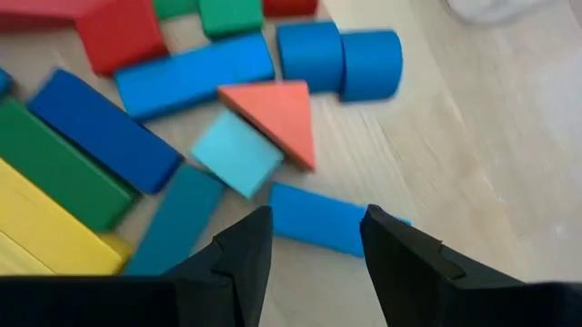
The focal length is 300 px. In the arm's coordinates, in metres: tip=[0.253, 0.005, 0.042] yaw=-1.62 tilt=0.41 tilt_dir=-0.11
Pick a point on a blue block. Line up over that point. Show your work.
Blue block: at (317, 219)
Spot straight below the gripper: (311, 206)
Offset right in the image ≈ 0.003 m
Offset up in the image ≈ -0.007 m
Image right, in the arm's axes = (cos(yaw), sin(yaw)) = (cos(-1.62), sin(-1.62)) = (-0.049, -0.999)
Image up, in the arm's axes = (-sin(yaw), cos(yaw)) = (0.999, -0.049)
Move = offset right * image right + offset up * image up = 0.003 * (-0.049, -0.999) + (-0.007) * (0.999, -0.049) = (-0.007, -0.003) m
New position = tip + move = (0.253, 0.005) + (-0.007, -0.003) = (0.246, 0.002) m
Length of the move = sqrt((-0.007)^2 + (-0.003)^2) = 0.008 m
Lined up already (within 0.02 m)? 0.008 < 0.02, so yes
